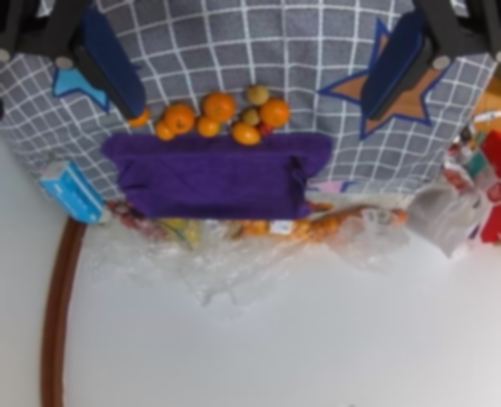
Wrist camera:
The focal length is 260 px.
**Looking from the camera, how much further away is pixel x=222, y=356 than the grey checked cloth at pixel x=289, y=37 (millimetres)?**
296

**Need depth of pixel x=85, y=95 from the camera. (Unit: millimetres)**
313

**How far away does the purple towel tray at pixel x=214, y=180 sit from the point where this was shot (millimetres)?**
489

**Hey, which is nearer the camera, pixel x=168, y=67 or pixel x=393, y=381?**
pixel x=168, y=67

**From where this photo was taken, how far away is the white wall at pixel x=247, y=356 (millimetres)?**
537

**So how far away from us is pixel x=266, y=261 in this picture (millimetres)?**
595

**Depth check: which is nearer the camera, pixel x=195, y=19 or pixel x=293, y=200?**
pixel x=195, y=19

